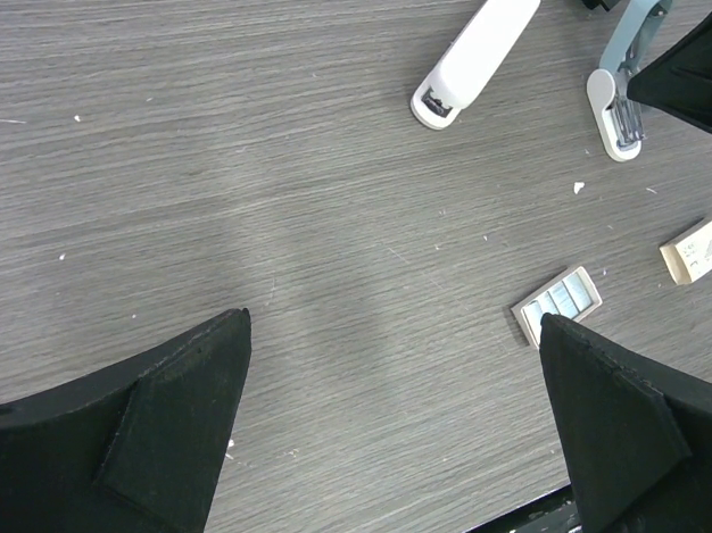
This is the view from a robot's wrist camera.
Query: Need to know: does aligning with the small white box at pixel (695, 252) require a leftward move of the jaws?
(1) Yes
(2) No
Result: 2
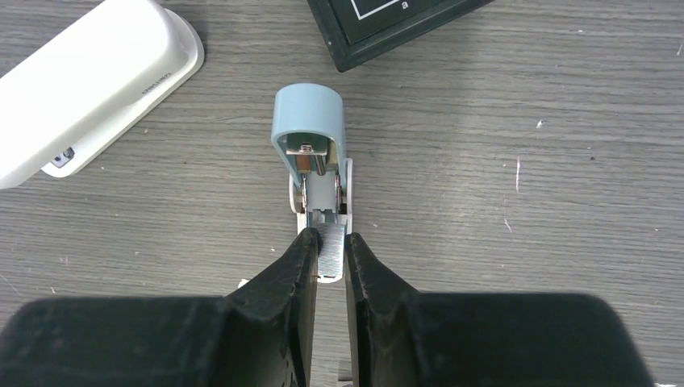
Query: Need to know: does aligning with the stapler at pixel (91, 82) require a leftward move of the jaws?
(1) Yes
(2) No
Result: 1
